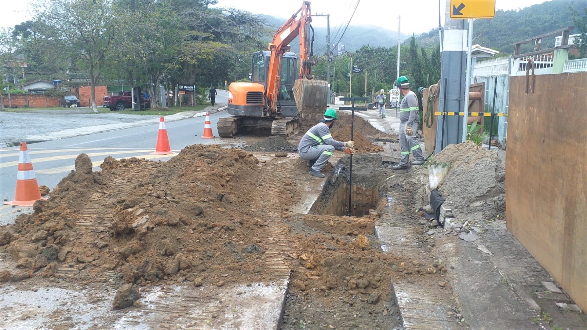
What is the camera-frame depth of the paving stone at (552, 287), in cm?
350.2
